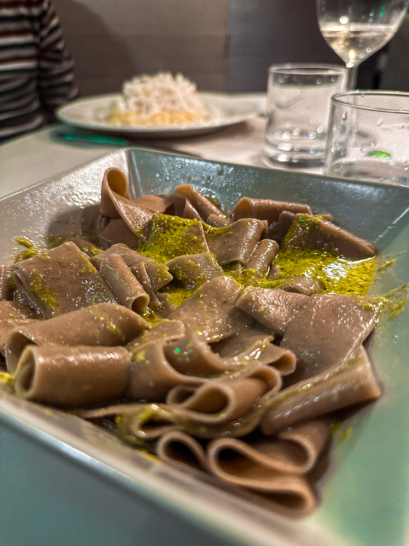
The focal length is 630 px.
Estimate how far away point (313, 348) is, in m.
0.398
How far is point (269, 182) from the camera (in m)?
0.545
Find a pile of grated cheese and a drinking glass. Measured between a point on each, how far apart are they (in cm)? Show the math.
Pile of grated cheese: pixel (157, 101), depth: about 73.0 cm
Drinking glass: pixel (300, 112), depth: about 64.2 cm
Difference in the image plane: about 15.7 cm
Depth difference = 73.0 - 64.2 = 8.8 cm
Total distance = sqrt(difference in the image plane^2 + depth difference^2) = sqrt(15.7^2 + 8.8^2) = 18.0 cm
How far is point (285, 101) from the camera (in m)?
0.625
